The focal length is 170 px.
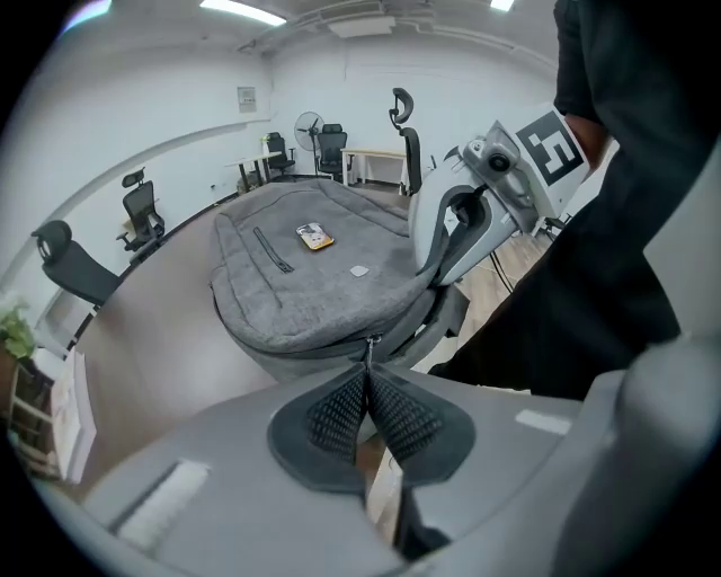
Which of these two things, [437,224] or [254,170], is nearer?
[437,224]

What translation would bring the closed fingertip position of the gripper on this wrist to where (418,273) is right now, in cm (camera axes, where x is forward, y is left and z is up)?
(3.9, -4.2, 6.3)

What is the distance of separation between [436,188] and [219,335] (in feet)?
1.04

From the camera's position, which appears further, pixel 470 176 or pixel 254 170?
pixel 254 170

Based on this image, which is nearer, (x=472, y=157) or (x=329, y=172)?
(x=472, y=157)

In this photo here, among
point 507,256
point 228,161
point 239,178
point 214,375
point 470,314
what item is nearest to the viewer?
point 214,375

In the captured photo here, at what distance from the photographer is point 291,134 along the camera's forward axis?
2.75 meters

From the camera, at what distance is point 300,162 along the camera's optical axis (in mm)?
3164

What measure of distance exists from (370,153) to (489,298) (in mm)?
2554

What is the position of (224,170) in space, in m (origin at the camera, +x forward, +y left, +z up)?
(2.301, 2.608, 2.133)

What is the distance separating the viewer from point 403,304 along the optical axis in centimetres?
13.9

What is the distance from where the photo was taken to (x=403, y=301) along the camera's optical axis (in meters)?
0.14

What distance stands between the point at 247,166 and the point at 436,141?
3.48 metres

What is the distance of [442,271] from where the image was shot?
0.15 metres

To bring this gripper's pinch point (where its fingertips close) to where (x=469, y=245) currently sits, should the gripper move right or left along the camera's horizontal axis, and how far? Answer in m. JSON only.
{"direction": "right", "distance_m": 0.089}

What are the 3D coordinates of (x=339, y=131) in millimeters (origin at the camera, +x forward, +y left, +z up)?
(2296, 407, 2599)

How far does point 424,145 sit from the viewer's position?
2.30 meters

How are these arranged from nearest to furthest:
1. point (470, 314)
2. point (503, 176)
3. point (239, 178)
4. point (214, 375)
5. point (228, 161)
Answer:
point (503, 176) < point (214, 375) < point (470, 314) < point (228, 161) < point (239, 178)

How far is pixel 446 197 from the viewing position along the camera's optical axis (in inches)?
5.12

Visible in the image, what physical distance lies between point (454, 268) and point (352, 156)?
10.546 ft

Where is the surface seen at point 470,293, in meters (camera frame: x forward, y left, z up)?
(1.340, -0.930, -0.083)

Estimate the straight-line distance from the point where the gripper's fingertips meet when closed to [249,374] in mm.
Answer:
159

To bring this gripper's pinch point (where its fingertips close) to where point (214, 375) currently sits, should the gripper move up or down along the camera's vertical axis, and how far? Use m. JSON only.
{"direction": "down", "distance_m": 0.061}

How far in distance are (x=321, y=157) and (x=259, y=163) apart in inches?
47.96

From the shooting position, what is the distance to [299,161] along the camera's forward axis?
314.8 cm

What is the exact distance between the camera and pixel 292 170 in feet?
11.01

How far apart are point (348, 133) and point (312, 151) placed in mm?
830
